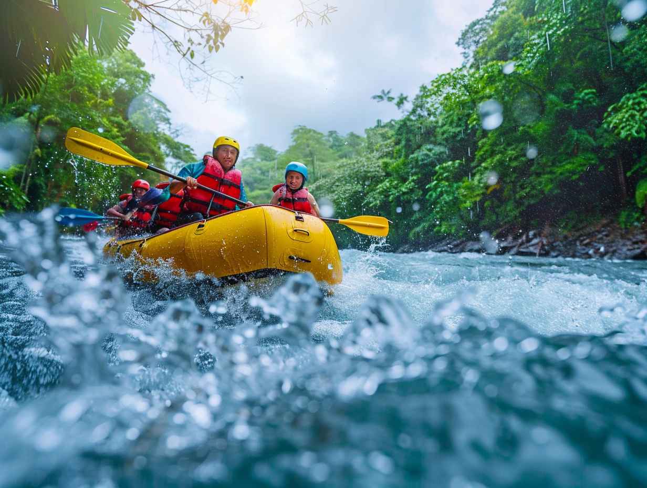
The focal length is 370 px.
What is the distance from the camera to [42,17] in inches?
129

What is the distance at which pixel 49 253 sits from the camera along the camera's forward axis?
4.23ft

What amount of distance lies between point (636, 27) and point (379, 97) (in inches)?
392

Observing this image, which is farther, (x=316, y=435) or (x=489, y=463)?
(x=316, y=435)

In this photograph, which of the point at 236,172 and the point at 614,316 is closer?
the point at 614,316

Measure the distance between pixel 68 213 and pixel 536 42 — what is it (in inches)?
481

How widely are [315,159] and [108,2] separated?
79.8 feet

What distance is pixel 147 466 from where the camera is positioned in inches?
25.8

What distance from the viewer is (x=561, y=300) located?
3186mm

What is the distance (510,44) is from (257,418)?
16.3m

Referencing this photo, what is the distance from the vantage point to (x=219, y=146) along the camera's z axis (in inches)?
184

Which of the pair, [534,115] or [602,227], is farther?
[534,115]

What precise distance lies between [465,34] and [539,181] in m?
10.3

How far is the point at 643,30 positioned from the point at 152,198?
454 inches

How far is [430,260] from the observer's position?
941 centimetres

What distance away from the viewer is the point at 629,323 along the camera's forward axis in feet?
4.12

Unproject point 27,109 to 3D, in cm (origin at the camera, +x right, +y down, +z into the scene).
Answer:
(-945, -429, 1175)

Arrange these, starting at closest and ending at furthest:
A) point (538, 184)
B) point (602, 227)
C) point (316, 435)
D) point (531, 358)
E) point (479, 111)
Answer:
1. point (316, 435)
2. point (531, 358)
3. point (602, 227)
4. point (538, 184)
5. point (479, 111)

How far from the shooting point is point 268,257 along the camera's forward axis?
318cm

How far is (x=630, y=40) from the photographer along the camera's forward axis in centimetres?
920

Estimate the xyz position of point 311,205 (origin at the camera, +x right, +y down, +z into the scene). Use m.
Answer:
(-0.16, -0.51, 4.83)

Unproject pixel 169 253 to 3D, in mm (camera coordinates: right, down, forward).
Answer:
(-1468, 88, 3523)

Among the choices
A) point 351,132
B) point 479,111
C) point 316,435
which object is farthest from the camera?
point 351,132
